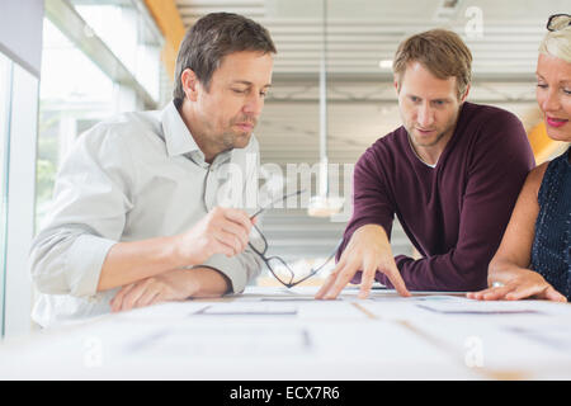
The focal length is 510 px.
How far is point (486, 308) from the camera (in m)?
0.69
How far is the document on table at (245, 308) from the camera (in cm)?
64.8
